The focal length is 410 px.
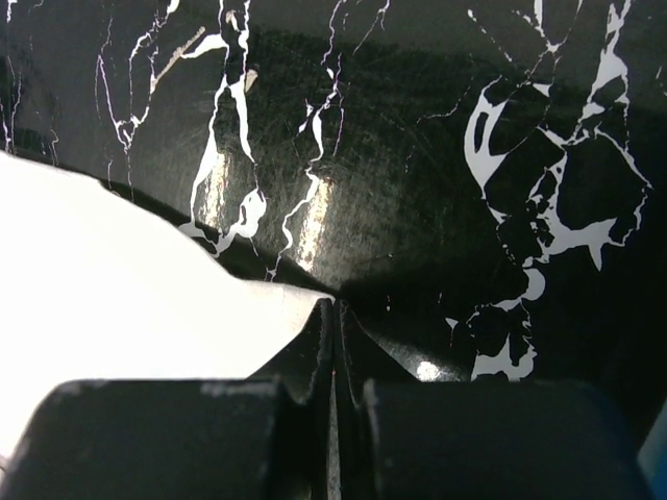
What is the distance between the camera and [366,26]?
0.126m

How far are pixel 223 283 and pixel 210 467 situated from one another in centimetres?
14.6

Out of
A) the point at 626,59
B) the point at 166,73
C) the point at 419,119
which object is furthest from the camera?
the point at 166,73

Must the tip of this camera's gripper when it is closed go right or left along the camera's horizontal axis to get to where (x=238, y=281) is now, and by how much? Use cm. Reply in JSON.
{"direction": "left", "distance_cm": 3.9}

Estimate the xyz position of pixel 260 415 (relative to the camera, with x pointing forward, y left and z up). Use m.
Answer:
(0.033, 0.006, -0.013)

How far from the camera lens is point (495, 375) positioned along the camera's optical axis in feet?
0.440

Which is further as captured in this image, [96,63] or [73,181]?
[73,181]

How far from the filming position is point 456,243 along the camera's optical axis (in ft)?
0.425

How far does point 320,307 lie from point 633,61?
0.108 m

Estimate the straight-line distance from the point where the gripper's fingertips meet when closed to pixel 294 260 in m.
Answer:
0.024

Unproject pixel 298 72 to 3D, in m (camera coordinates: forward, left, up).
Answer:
(0.138, 0.013, 0.062)

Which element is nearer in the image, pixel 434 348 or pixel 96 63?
pixel 434 348

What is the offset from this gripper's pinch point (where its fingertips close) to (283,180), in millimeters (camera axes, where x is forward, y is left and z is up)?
(1, 18, 46)

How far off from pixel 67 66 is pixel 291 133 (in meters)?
0.121

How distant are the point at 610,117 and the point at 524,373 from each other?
7.9cm

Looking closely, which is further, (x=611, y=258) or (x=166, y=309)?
(x=166, y=309)

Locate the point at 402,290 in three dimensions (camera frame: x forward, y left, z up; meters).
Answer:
(0.141, -0.022, -0.012)

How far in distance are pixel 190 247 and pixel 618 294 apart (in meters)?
0.156

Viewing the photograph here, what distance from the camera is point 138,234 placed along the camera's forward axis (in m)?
0.186

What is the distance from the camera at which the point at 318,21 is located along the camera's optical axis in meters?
0.132

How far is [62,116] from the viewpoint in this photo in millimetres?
192

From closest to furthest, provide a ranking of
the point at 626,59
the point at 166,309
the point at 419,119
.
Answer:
the point at 626,59 < the point at 419,119 < the point at 166,309

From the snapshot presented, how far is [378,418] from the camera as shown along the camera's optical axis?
0.032 m

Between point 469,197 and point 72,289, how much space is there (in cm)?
20.5

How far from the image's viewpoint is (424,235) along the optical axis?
0.133 metres

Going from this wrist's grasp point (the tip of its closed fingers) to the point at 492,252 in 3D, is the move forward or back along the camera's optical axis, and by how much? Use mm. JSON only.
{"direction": "back", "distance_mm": 23}

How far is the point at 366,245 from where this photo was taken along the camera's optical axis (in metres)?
0.143
